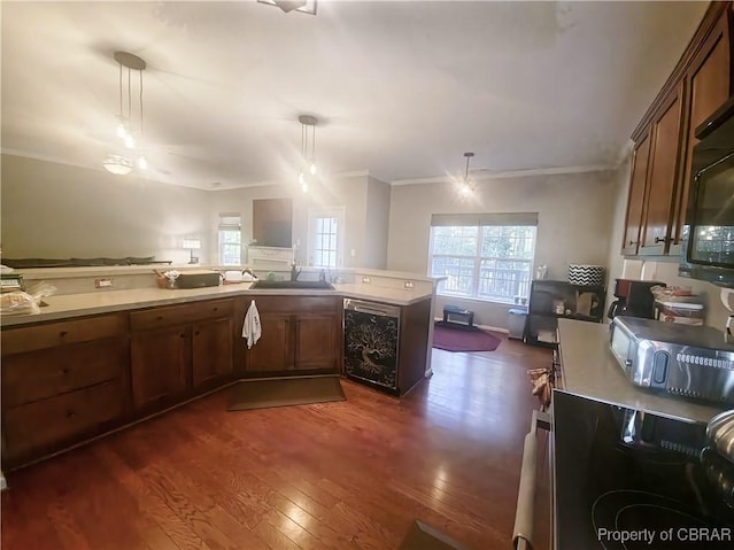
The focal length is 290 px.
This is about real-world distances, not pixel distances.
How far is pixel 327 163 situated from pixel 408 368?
344 cm

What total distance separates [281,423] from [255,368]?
2.56 feet

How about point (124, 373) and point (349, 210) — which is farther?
point (349, 210)

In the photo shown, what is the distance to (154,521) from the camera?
143 cm

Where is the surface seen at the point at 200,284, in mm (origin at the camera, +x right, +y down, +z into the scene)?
(-1539, 86, 2717)

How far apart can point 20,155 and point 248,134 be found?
179 inches

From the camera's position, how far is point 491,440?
2162 millimetres

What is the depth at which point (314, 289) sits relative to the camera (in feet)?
9.61

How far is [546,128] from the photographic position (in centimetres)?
295

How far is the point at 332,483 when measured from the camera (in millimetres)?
1706

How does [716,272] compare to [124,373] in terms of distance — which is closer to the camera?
[716,272]

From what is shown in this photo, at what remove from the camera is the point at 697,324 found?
1.53 metres

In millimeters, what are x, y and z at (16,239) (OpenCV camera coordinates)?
(-5889, -596, 4951)

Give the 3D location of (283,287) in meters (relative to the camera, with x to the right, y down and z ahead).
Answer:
(-0.84, 0.13, 2.95)

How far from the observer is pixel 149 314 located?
84.4 inches

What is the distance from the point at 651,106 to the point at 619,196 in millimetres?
2135

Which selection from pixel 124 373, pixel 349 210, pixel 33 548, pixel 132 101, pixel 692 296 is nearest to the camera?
pixel 33 548

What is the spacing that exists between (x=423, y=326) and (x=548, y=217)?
9.99 feet

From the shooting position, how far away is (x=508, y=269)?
4.98 m

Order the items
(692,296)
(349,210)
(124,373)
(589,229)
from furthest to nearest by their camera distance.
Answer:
1. (349,210)
2. (589,229)
3. (124,373)
4. (692,296)

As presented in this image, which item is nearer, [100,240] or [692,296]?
[692,296]

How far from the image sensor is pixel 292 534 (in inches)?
55.2

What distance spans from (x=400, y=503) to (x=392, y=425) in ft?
2.30
